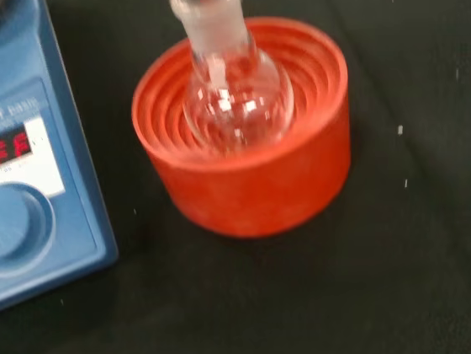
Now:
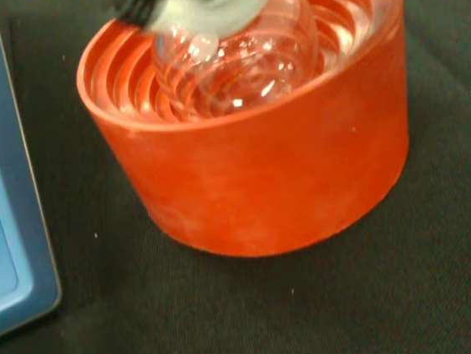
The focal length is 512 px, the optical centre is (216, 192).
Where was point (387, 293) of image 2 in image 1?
[319, 266]
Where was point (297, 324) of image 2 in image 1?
[264, 281]
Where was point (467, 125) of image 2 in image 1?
[389, 154]
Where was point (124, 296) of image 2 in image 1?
[156, 255]
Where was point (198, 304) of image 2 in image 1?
[204, 264]
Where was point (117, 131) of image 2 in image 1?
[161, 160]
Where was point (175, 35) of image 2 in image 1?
[198, 89]
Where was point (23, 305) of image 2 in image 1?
[100, 260]
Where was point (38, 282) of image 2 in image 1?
[108, 249]
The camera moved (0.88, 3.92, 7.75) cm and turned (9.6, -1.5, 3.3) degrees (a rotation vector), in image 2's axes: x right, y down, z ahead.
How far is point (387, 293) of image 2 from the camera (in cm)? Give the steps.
Same point in image 1: (319, 266)
Lens distortion: small
Without the rotation = (319, 266) rotated by (-9.6, 1.5, -3.3) degrees = (344, 350)
Parallax in y = 350 - 293 = 57 px
Pixels from centre = 350 - 192 = 158 px
Depth = (focal length × move down - pixels from centre × move ahead) / parallax = (512 × 3.92 - 158 × 7.75) / 57 = (2007.04 - 1224.5) / 57 = 782.54 / 57 = 13.7 cm
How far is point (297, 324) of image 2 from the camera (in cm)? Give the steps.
Same point in image 1: (264, 281)
Lens distortion: small
Without the rotation = (264, 281) rotated by (-9.6, 1.5, -3.3) degrees = (288, 370)
Parallax in y = 370 - 324 = 46 px
Pixels from centre = 370 - 192 = 178 px
Depth = (focal length × move down - pixels from centre × move ahead) / parallax = (512 × 3.92 - 178 × 7.75) / 46 = (2007.04 - 1379.5) / 46 = 627.54 / 46 = 13.6 cm
